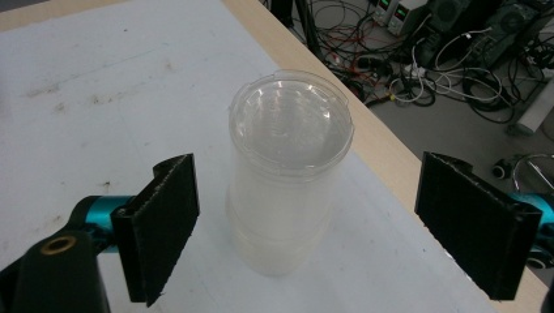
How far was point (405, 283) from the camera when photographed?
254 mm

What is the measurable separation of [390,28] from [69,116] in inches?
61.56

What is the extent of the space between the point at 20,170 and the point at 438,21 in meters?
1.456

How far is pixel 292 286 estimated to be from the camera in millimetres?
247

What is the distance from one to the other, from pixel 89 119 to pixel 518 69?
1.824 meters

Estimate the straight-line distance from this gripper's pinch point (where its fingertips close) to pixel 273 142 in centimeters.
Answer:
1.6

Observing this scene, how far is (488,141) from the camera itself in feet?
3.886

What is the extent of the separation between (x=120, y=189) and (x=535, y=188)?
1348 mm

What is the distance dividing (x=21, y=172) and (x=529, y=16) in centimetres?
156.6

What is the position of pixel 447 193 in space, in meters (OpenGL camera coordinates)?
(0.051, -0.011, -0.085)

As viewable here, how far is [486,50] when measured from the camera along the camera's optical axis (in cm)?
126.7

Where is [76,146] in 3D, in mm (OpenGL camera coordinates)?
(-217, 10, -306)

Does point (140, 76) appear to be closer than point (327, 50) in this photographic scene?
Yes

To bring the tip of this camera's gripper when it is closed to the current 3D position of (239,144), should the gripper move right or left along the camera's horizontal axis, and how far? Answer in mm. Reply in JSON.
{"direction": "left", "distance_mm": 23}

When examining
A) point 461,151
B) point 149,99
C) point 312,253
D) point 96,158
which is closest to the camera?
point 312,253

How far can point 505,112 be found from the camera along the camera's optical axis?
1266 millimetres

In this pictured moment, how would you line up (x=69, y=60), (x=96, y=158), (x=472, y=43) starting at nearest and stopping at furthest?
(x=96, y=158)
(x=69, y=60)
(x=472, y=43)

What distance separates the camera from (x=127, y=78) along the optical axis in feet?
1.182

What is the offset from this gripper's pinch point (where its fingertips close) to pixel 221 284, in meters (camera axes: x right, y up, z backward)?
(-0.057, -0.105, -0.132)

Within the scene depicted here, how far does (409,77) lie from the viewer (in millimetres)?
1311

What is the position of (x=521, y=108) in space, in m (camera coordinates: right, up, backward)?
(1.100, 0.212, -1.264)

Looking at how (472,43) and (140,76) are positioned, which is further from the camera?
(472,43)

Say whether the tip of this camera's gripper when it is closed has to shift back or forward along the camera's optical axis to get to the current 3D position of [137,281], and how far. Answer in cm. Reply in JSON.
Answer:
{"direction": "back", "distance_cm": 4.4}

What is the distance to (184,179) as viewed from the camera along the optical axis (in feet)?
0.296

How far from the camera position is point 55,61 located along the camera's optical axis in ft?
1.205

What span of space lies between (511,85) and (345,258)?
1.569 metres
